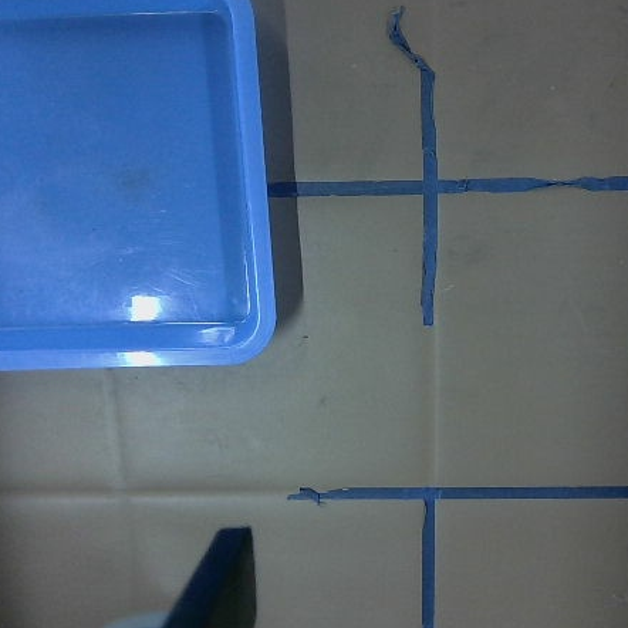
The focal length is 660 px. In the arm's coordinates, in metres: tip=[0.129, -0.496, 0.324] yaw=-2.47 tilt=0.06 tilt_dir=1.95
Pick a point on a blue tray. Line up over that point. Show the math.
Blue tray: at (107, 229)
Where the gripper would land: (427, 303)
Gap right in the picture ≈ -0.230 m
Gap up in the picture ≈ 0.060 m
Picture right, in the arm's axes = (cos(yaw), sin(yaw)) = (cos(-2.47), sin(-2.47)) = (-0.783, -0.622)
Picture up, in the arm's axes = (-sin(yaw), cos(yaw)) = (0.622, -0.783)
Move = gap right × picture right + gap up × picture up = -0.230 × (-0.783, -0.622) + 0.060 × (0.622, -0.783) = (0.217, 0.096) m
New position = tip + move = (0.129, -0.496) + (0.217, 0.096) = (0.346, -0.400) m
Distance to move = √(0.217² + 0.096²) = 0.237 m
Already lined up (within 0.02 m)? 0.237 ≥ 0.02, so no
